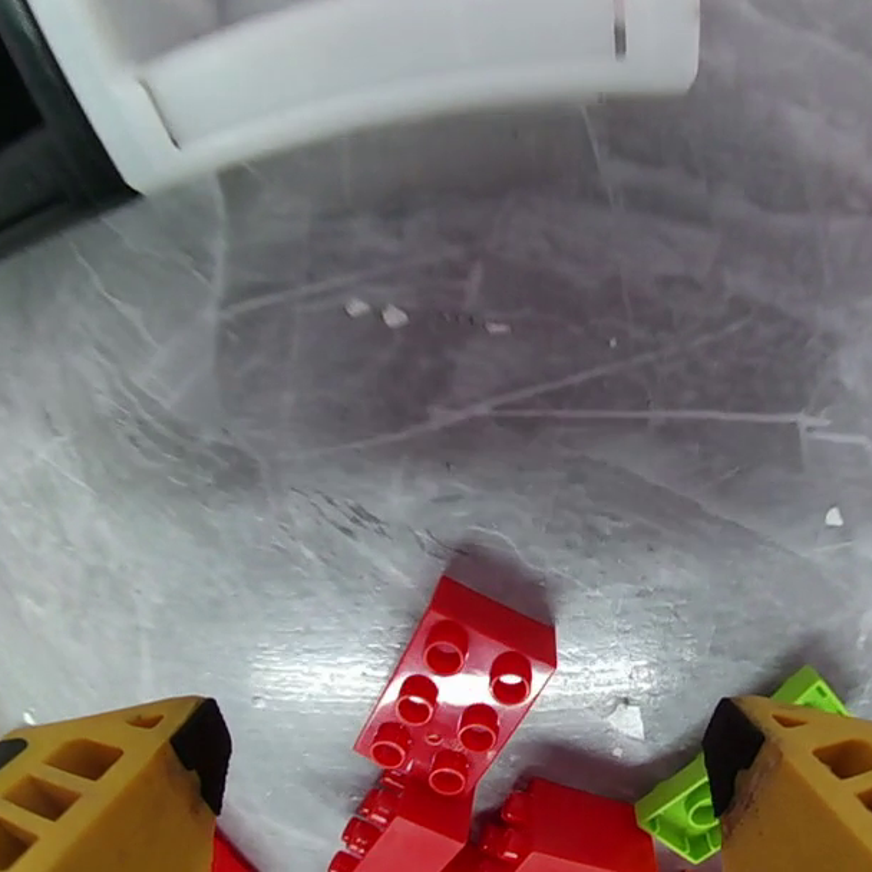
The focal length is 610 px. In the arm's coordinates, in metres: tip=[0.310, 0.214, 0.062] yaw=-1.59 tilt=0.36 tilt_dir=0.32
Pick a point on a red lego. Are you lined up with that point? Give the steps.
Red lego: pixel (456, 686)
Where the gripper would land: (493, 642)
Gap right in the image ≈ -0.009 m
Gap up in the image ≈ -0.011 m
Image right, in the arm's axes = (cos(yaw), sin(yaw)) = (cos(-1.59), sin(-1.59)) = (-0.019, -1.000)
Image up, in the arm's axes = (-sin(yaw), cos(yaw)) = (1.000, -0.019)
Move = gap right × image right + gap up × image up = -0.009 × (-0.019, -1.000) + (-0.011) × (1.000, -0.019) = (-0.011, 0.009) m
Target = tip + move = (0.310, 0.214) + (-0.011, 0.009) = (0.299, 0.223) m
Distance to move = √((-0.011)² + 0.009²) = 0.014 m
Lined up (within 0.02 m)? 0.014 < 0.02, so yes
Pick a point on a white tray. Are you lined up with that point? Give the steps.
White tray: pixel (373, 65)
Where the gripper would land: (493, 642)
Gap right in the image ≈ -0.020 m
Gap up in the image ≈ 0.116 m
Image right, in the arm's axes = (cos(yaw), sin(yaw)) = (cos(-1.59), sin(-1.59)) = (-0.019, -1.000)
Image up, in the arm's axes = (-sin(yaw), cos(yaw)) = (1.000, -0.019)
Move = gap right × image right + gap up × image up = -0.020 × (-0.019, -1.000) + 0.116 × (1.000, -0.019) = (0.116, 0.018) m
Target = tip + move = (0.310, 0.214) + (0.116, 0.018) = (0.426, 0.232) m
Distance to move = √(0.116² + 0.018²) = 0.117 m
Lined up (within 0.02 m)? 0.117 ≥ 0.02, so no
